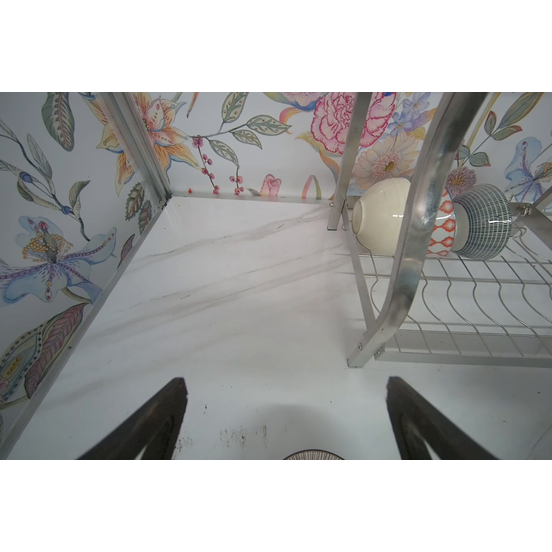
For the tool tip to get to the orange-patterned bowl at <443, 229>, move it 22 cm to the right, 1 cm up and 22 cm forward.
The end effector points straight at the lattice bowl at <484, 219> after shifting 29 cm to the right and 2 cm up.
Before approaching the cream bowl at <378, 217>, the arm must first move 14 cm to the right and 2 cm up.
